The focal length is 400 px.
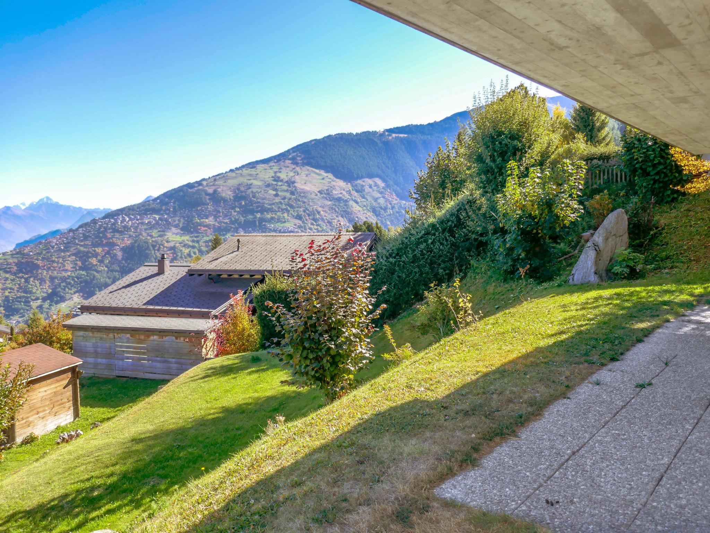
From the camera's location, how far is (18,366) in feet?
40.8

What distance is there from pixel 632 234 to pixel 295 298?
952 cm

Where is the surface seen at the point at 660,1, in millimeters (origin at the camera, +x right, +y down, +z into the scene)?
(1957, -1699, 2592)

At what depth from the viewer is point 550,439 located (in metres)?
3.66

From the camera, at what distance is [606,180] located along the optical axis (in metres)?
14.5

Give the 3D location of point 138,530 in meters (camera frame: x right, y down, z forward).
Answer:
(-2.54, 3.09, 4.74)

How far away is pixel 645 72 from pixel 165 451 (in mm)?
9392

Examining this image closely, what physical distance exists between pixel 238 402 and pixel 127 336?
10855 mm

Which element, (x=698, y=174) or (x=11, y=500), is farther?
(x=698, y=174)

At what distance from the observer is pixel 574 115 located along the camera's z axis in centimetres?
3038

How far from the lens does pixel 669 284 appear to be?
862 cm

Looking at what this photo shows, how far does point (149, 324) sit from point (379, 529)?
1781 centimetres

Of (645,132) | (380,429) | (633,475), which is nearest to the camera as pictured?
(633,475)

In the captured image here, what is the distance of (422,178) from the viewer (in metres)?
28.2

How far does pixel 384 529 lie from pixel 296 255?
5.05 metres

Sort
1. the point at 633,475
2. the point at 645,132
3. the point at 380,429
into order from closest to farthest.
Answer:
the point at 633,475, the point at 380,429, the point at 645,132

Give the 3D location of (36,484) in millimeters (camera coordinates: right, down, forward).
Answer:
(-6152, 4203, 7812)

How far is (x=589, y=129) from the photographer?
2941cm

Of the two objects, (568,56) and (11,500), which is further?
(11,500)

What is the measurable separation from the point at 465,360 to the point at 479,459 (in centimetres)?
280

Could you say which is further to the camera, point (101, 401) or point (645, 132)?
point (101, 401)

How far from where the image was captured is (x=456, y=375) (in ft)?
18.3

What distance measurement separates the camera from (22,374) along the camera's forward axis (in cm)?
1194
